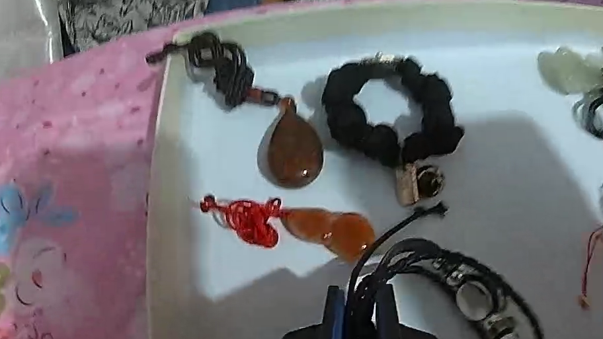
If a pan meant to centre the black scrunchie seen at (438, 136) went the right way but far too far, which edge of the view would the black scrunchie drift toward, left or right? left
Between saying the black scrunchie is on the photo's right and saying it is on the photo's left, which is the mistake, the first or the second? the second
